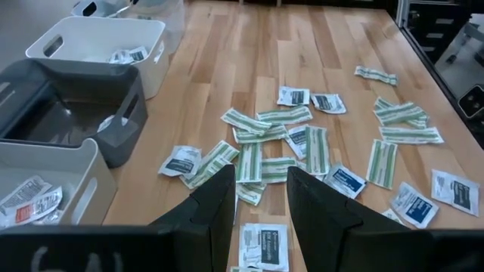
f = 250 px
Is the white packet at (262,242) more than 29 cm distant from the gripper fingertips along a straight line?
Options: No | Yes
No

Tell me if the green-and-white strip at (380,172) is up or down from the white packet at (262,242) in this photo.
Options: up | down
up

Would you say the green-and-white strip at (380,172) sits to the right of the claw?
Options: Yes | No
Yes

